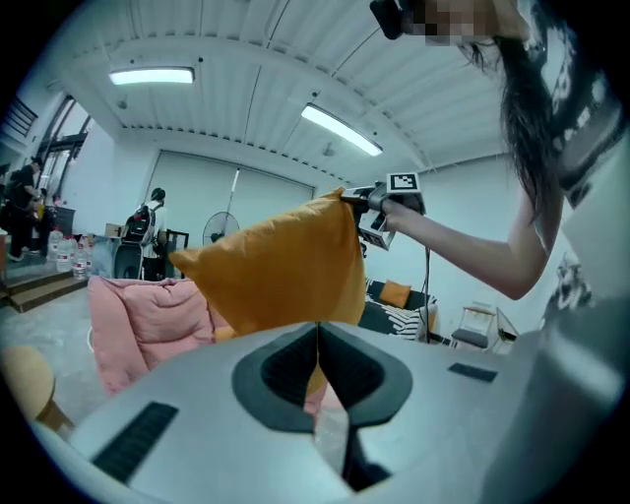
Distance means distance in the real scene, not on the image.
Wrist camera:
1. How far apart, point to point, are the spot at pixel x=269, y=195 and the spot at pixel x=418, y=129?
2.84m
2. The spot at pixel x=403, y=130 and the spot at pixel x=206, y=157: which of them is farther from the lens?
the spot at pixel x=206, y=157
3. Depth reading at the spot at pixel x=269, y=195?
2.91m
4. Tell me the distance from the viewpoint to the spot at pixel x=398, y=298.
2.08m
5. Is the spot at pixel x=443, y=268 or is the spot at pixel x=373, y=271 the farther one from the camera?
the spot at pixel x=373, y=271
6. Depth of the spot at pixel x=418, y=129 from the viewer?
1.42m
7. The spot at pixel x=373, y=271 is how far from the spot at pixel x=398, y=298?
0.87m
